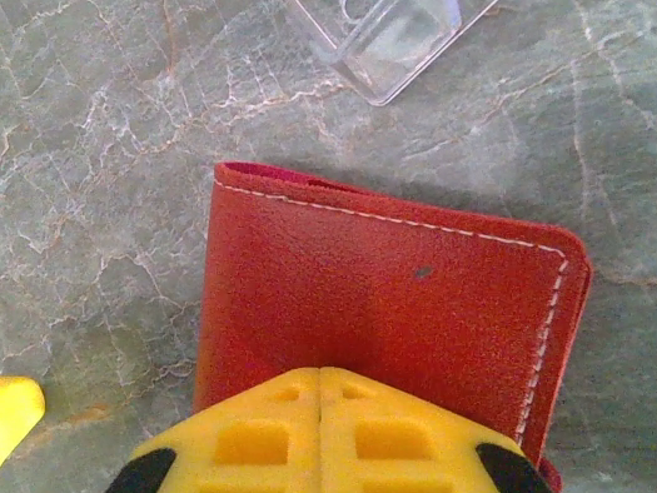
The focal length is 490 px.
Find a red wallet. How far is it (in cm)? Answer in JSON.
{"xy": [453, 307], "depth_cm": 8.5}
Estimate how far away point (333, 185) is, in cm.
10.5
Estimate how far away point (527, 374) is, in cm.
8.2
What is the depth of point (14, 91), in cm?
15.9
